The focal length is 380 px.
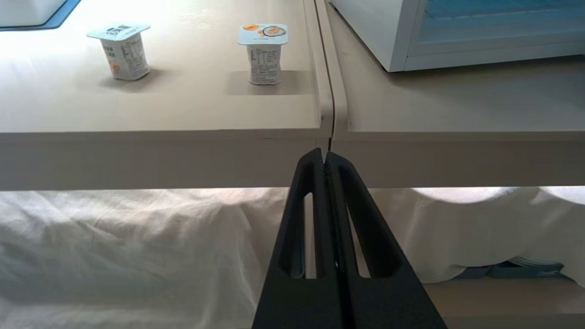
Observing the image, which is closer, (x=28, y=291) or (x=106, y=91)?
(x=106, y=91)

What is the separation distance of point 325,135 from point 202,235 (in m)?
0.395

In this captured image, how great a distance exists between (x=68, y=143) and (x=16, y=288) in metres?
0.550

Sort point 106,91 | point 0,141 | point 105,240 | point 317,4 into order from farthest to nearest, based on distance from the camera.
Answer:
point 105,240 > point 317,4 > point 106,91 > point 0,141

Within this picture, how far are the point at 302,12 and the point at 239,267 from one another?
1.632 feet

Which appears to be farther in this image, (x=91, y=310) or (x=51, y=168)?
(x=91, y=310)

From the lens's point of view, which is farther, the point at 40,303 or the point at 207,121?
the point at 40,303

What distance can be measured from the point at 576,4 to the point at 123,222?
85.6 cm

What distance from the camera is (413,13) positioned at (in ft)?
1.520

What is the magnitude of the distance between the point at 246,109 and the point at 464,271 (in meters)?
0.639

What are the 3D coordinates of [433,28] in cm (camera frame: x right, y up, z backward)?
(18.8, 18.3, -52.2)

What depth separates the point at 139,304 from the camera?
784 millimetres

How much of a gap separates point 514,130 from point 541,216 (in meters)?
0.378

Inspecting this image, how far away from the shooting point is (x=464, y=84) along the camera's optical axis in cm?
52.1

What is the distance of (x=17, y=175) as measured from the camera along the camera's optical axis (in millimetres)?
473

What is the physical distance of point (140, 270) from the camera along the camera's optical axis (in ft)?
2.500

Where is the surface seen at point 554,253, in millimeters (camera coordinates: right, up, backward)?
(543, -184, -786)

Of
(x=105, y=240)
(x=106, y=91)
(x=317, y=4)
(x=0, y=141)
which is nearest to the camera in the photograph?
(x=0, y=141)

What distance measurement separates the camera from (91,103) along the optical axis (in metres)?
0.478

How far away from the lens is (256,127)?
44.2 centimetres

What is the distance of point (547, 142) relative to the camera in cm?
45.8

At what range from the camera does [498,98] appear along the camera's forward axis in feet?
1.624

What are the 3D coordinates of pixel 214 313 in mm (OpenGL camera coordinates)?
(-162, -306, -770)
